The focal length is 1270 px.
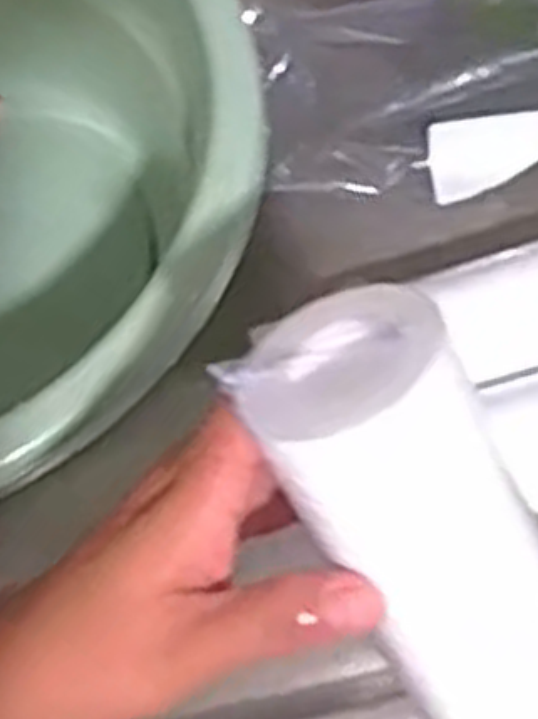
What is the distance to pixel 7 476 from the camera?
0.488m

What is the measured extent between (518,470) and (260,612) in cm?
26.4

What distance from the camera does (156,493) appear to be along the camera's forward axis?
0.367 metres

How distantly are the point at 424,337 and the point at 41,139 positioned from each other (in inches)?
16.83

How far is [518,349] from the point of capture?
60.1 cm

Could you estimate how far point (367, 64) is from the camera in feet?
2.290

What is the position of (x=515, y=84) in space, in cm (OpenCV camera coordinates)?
(13.4, -15.0, 68.0)

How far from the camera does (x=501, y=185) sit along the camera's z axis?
2.286ft

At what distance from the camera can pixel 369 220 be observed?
2.275 feet

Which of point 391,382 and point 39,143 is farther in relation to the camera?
point 39,143

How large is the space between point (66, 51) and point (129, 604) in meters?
0.423

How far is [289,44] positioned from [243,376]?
1.332 feet

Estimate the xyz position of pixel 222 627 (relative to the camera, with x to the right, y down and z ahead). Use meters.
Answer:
(-0.013, 0.072, 0.353)

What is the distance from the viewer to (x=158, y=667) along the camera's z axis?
359 millimetres

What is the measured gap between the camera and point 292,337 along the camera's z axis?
35.4 centimetres

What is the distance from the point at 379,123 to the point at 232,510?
0.371 m

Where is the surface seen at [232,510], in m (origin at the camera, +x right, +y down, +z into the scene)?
(-0.010, 0.042, 0.363)

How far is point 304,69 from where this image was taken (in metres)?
0.702

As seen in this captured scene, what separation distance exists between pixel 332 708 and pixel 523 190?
11.66 inches
